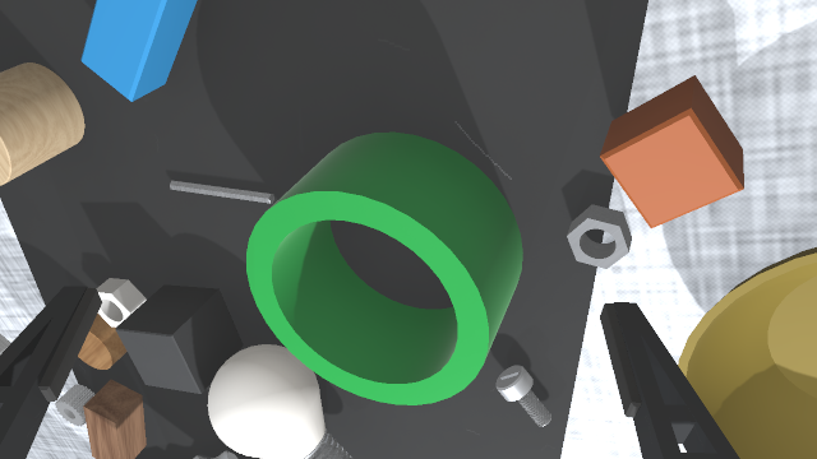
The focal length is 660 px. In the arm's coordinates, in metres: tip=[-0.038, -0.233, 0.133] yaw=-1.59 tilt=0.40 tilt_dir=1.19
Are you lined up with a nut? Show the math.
Nut: at (595, 249)
Spot straight below the gripper: (499, 99)
Gap right in the image ~ 0.044 m
Gap up in the image ~ -0.049 m
Image right, in the arm's axes = (cos(yaw), sin(yaw)) = (cos(-1.59), sin(-1.59)) = (-0.019, -1.000)
Image up, in the arm's axes = (-sin(yaw), cos(yaw)) = (1.000, -0.019)
Move = gap right * image right + gap up * image up = 0.044 * (-0.019, -1.000) + (-0.049) * (1.000, -0.019) = (-0.050, -0.043) m
Goal = tip + move = (-0.038, -0.233) + (-0.050, -0.043) = (-0.088, -0.276) m
Distance to move = sqrt((-0.050)**2 + (-0.043)**2) = 0.066 m
Lined up (within 0.02 m)? 0.066 >= 0.02, so no
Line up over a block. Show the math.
Block: at (674, 153)
Spot straight below the gripper: (499, 99)
Gap right in the image ~ 0.059 m
Gap up in the image ~ 0.006 m, after correcting for the viewing angle (in raw pixels, the point is below the landing spot)
Image right, in the arm's axes = (cos(yaw), sin(yaw)) = (cos(-1.59), sin(-1.59)) = (-0.019, -1.000)
Image up, in the arm's axes = (-sin(yaw), cos(yaw)) = (1.000, -0.019)
Move = gap right * image right + gap up * image up = 0.059 * (-0.019, -1.000) + 0.006 * (1.000, -0.019) = (0.005, -0.059) m
Goal = tip + move = (-0.038, -0.233) + (0.005, -0.059) = (-0.033, -0.292) m
Distance to move = sqrt(0.005**2 + (-0.059)**2) = 0.059 m
Lined up before moving (within 0.02 m)? 0.059 >= 0.02, so no
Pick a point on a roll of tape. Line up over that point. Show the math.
Roll of tape: at (361, 319)
Spot straight below the gripper: (499, 99)
Gap right in the image ~ -0.045 m
Gap up in the image ~ -0.106 m
Image right, in the arm's axes = (cos(yaw), sin(yaw)) = (cos(-1.59), sin(-1.59)) = (-0.019, -1.000)
Image up, in the arm's axes = (-sin(yaw), cos(yaw)) = (1.000, -0.019)
Move = gap right * image right + gap up * image up = -0.045 * (-0.019, -1.000) + (-0.106) * (1.000, -0.019) = (-0.105, 0.047) m
Goal = tip + move = (-0.038, -0.233) + (-0.105, 0.047) = (-0.143, -0.186) m
Distance to move = sqrt((-0.105)**2 + 0.047**2) = 0.115 m
Lined up before moving (within 0.02 m)? 0.115 >= 0.02, so no
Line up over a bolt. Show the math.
Bolt: at (520, 389)
Spot straight below the gripper: (499, 99)
Gap right in the image ~ 0.027 m
Gap up in the image ~ -0.124 m
Image right, in the arm's axes = (cos(yaw), sin(yaw)) = (cos(-1.59), sin(-1.59)) = (-0.019, -1.000)
Image up, in the arm's axes = (-sin(yaw), cos(yaw)) = (1.000, -0.019)
Move = gap right * image right + gap up * image up = 0.027 * (-0.019, -1.000) + (-0.124) * (1.000, -0.019) = (-0.125, -0.025) m
Goal = tip + move = (-0.038, -0.233) + (-0.125, -0.025) = (-0.163, -0.258) m
Distance to move = sqrt((-0.125)**2 + (-0.025)**2) = 0.127 m
Lined up before moving (within 0.02 m)? 0.127 >= 0.02, so no
